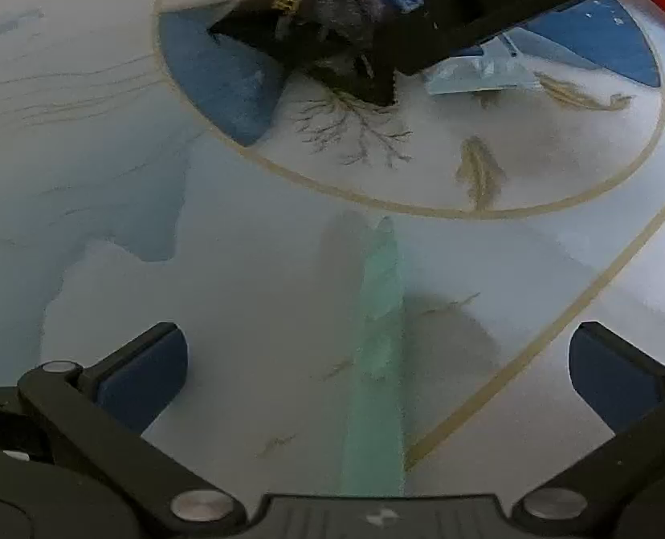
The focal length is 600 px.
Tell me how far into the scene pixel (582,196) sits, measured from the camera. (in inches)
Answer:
8.2 in
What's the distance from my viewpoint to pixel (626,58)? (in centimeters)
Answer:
25.9 cm
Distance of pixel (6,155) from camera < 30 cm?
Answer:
yes
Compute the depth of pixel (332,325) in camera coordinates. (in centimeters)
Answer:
17.5 cm
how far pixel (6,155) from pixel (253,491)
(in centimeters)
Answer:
14.9 cm
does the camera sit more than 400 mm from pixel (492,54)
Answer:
no
